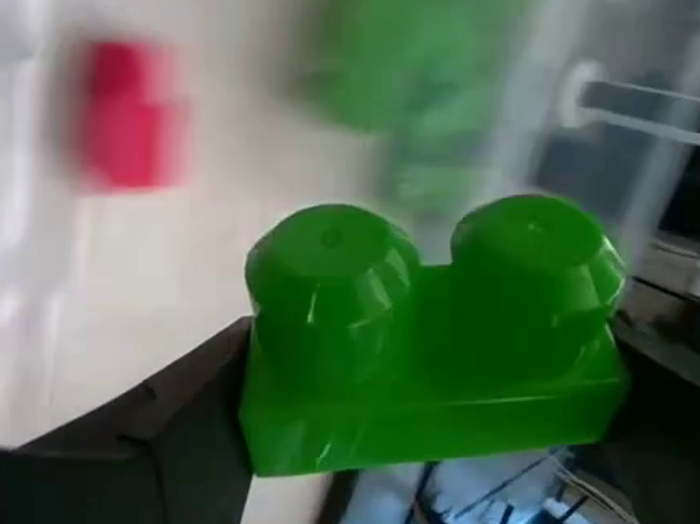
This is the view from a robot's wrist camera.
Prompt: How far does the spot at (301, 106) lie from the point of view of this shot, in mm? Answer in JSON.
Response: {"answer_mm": 290}

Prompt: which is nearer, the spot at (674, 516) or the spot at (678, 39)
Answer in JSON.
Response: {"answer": "spot at (674, 516)"}

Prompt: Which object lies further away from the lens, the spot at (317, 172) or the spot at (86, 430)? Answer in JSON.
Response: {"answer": "spot at (317, 172)"}

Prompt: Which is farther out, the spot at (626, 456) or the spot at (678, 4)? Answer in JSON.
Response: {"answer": "spot at (678, 4)"}

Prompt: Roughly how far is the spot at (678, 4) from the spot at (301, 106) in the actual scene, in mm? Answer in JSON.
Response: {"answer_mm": 218}

